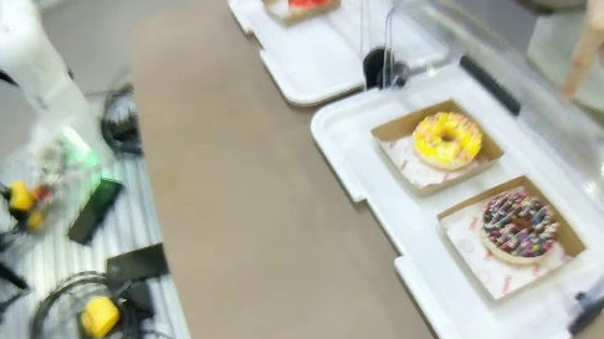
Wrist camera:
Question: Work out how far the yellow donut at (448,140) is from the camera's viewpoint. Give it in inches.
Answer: Looks like 24 in.

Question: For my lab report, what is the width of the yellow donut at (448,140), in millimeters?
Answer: About 92 mm.

